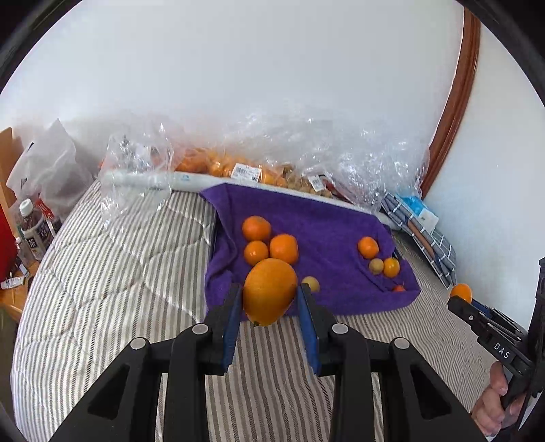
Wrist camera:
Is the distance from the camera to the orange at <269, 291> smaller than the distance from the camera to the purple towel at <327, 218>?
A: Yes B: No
A
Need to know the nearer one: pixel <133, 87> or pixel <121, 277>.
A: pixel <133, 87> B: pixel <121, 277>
B
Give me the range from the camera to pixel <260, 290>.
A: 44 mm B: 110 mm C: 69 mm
B
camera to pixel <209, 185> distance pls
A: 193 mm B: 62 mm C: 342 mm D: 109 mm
C
